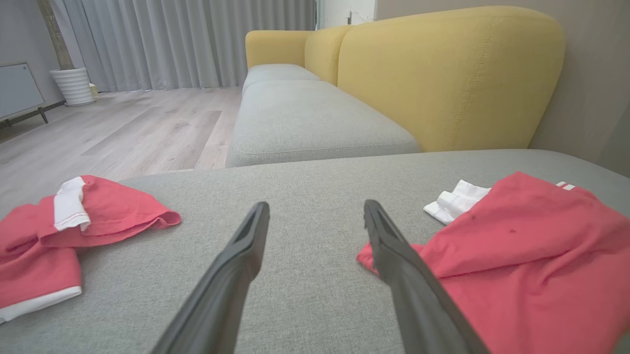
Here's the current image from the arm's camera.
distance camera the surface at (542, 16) approx. 0.553 m
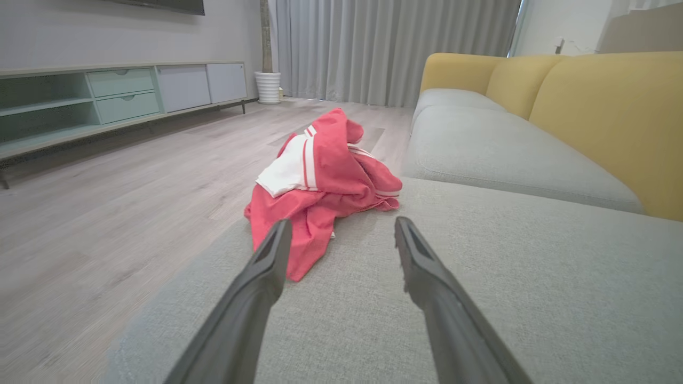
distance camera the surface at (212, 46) approx. 2.647 m
